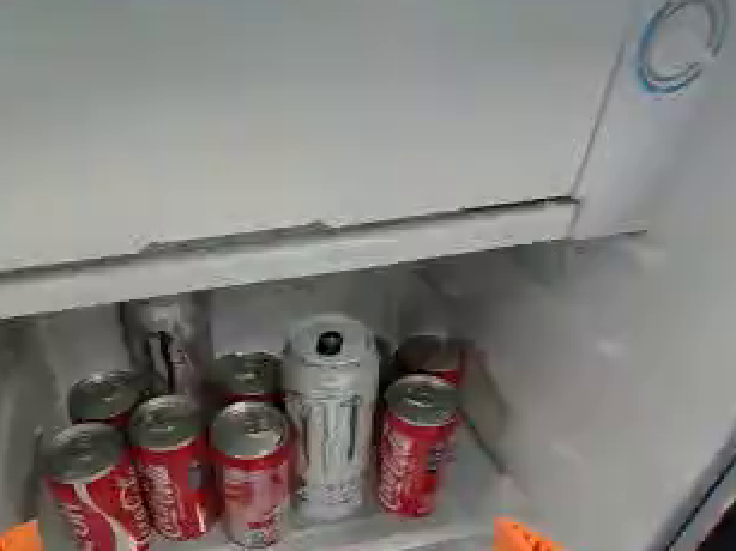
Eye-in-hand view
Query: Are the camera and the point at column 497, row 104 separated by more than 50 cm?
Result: No
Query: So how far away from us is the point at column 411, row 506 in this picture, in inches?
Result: 16.6 in
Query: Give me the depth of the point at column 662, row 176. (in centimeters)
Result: 32.4 cm
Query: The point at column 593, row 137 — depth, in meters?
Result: 0.298 m
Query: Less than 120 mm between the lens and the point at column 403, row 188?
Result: No
